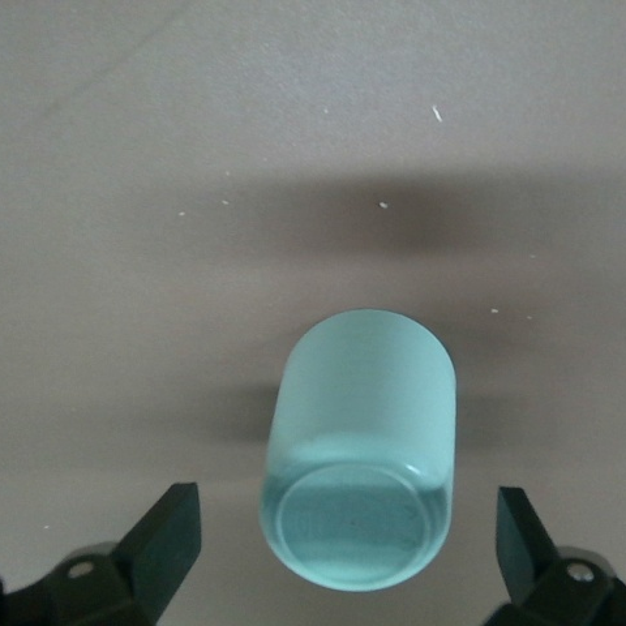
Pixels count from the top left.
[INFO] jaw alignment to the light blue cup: Right by 0.3 centimeters / up by 1.8 centimeters
